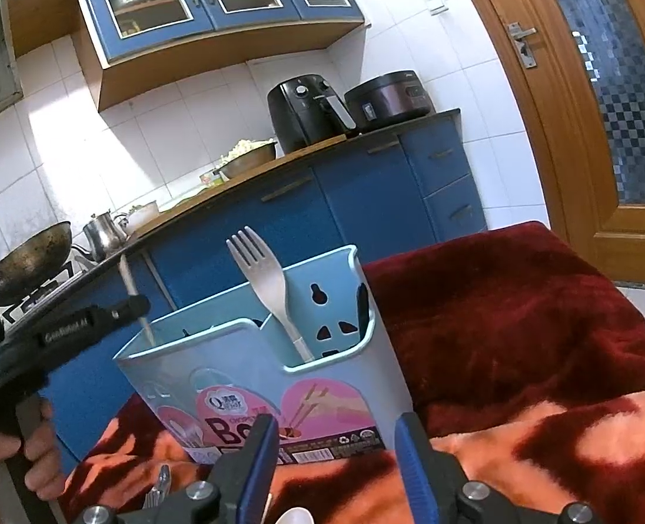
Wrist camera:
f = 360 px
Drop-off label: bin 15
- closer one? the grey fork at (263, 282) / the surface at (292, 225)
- The grey fork at (263, 282), it seems.
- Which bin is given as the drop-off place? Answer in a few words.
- Bin 15
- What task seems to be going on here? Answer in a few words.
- Sorting cutlery into a holder
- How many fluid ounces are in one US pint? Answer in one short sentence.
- One US pint is 16 US fluid ounces.
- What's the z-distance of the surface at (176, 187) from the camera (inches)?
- I'd say 46.9 inches.
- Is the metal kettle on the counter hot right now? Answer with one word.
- Unknown
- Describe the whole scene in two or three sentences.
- A light blue plastic holder with a fork in it stands on a dark red and orange fuzzy blanket, with gripper jaws in front of it. Behind it is a kitchen with blue cabinets, white wall tiles and black appliances on the counter. A wooden door with a patterned glass panel is on the right.
